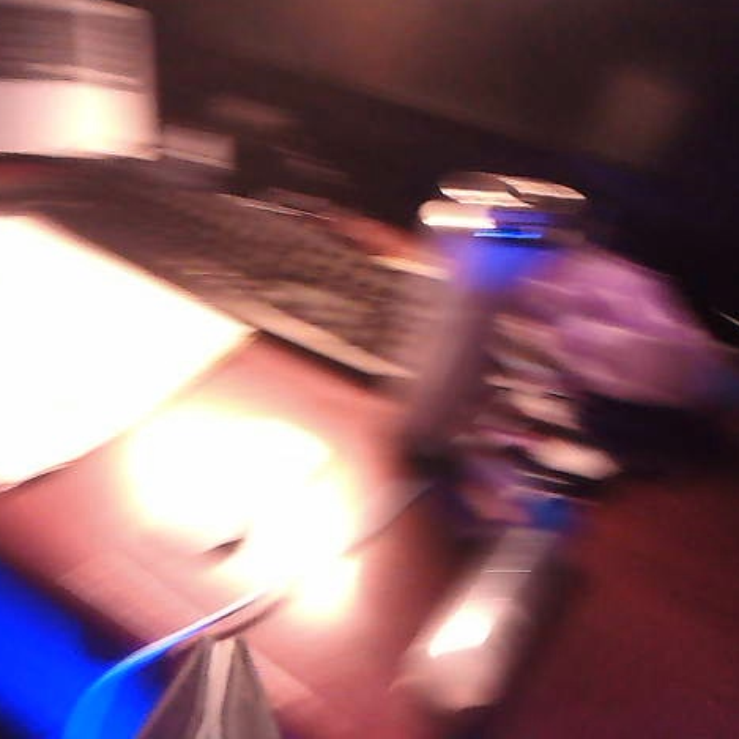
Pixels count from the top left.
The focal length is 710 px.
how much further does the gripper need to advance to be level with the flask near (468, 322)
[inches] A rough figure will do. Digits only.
14
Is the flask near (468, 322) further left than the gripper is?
no
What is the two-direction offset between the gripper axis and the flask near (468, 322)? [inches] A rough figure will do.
5 right / 5 down
